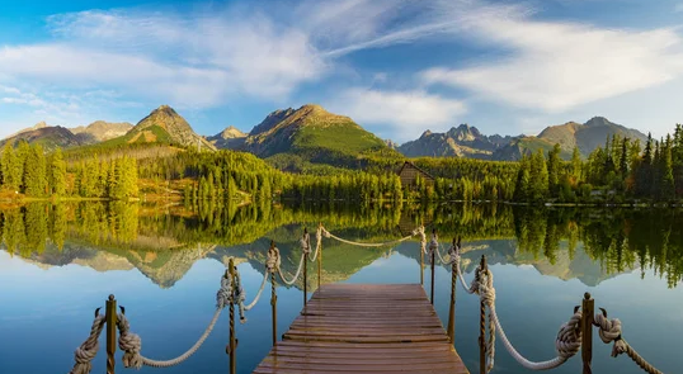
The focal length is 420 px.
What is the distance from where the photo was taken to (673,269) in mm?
27206

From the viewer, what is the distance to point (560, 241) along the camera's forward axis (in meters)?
41.6

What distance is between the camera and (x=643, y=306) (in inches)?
768

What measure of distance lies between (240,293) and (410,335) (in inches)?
212

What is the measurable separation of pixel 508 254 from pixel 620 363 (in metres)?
24.8

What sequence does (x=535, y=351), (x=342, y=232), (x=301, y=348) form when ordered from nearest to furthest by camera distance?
(x=301, y=348) → (x=535, y=351) → (x=342, y=232)

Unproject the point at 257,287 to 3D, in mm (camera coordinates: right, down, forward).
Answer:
(-5225, 6232, 26013)

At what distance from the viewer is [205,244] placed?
42.5 m

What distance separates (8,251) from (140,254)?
10165 millimetres

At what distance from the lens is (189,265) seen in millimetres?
31764

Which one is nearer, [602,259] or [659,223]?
[602,259]

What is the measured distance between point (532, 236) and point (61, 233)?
5151 centimetres

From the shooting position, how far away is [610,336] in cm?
498

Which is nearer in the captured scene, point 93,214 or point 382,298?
point 382,298

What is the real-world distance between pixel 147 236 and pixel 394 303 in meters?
39.8

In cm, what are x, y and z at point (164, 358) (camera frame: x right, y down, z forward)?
(-587, 569, 1391)

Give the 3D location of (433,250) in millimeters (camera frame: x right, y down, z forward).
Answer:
(3941, 2733, 17947)

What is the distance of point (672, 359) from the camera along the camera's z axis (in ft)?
43.8

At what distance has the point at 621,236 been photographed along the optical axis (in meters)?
44.4

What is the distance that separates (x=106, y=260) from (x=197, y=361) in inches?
944

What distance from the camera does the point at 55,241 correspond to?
39.9 metres

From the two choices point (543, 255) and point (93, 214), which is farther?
point (93, 214)

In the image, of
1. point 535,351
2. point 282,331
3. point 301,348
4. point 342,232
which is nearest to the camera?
point 301,348
